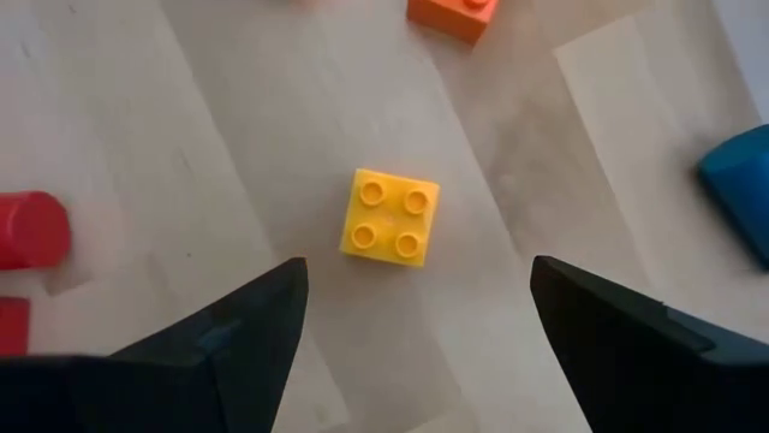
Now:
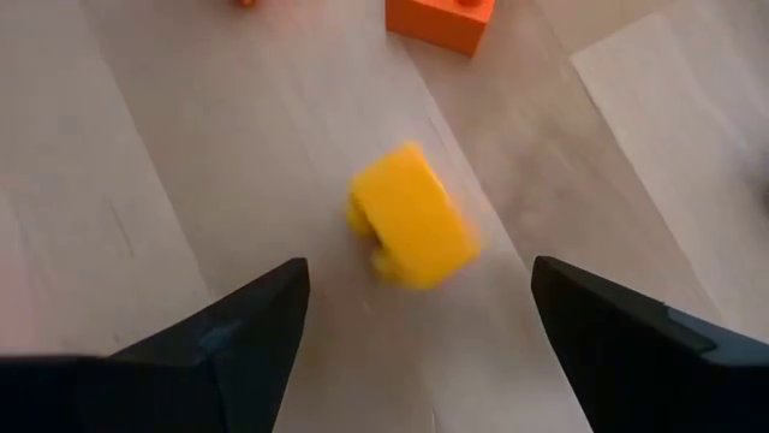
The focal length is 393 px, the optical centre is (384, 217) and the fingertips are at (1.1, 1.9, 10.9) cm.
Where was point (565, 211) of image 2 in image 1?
[535, 176]
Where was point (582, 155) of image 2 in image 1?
[553, 132]
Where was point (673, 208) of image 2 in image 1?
[621, 181]
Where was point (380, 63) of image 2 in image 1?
[399, 45]
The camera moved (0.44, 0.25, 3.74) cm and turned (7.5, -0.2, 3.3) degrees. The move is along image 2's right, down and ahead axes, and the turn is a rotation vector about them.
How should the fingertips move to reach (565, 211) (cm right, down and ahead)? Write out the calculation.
Match in image 1: (535, 176)
Lens distortion: small
Corrected for the turn = (535, 176) rotated by (-7.5, 0.2, -3.3) degrees = (534, 219)
Parallax in x = 534 - 565 = -31 px
Pixels from centre = 534 - 384 = 150 px
Depth = (focal length × move right - pixels from centre × move ahead) / parallax = (393 × 0.44 - 150 × 3.74) / (-31) = (172.92 - 561) / (-31) = -388.08 / (-31) = 12.5 cm
Right of the camera = (x - centre x) × depth / focal length = (565 - 384) × 12.5 / 393 = 5.8 cm
Down from the camera = (y - centre y) × depth / focal length = (211 - 217) × 12.5 / 393 = -0.2 cm
Offset = (right, down, depth) - fingertips = (5.8, -0.2, 12.5) - (1.1, 1.9, 10.9) = (4.7, -2.1, 1.6) cm
Is that point where the fingertips would close? no
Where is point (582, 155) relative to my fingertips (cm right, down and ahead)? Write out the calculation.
Match in image 1: (553, 132)
Lens distortion: small
Corrected for the turn = (553, 132) rotated by (-7.5, 0.2, -3.3) degrees = (547, 175)
Parallax in x = 547 - 582 = -35 px
Pixels from centre = 547 - 384 = 163 px
Depth = (focal length × move right - pixels from centre × move ahead) / parallax = (393 × 0.44 - 163 × 3.74) / (-35) = (172.92 - 609.62) / (-35) = -436.7 / (-35) = 12.5 cm
Right of the camera = (x - centre x) × depth / focal length = (582 - 384) × 12.5 / 393 = 6.3 cm
Down from the camera = (y - centre y) × depth / focal length = (155 - 217) × 12.5 / 393 = -2.0 cm
Offset = (right, down, depth) - fingertips = (6.3, -2.0, 12.5) - (1.1, 1.9, 10.9) = (5.2, -3.9, 1.6) cm
Is that point where the fingertips would close? no
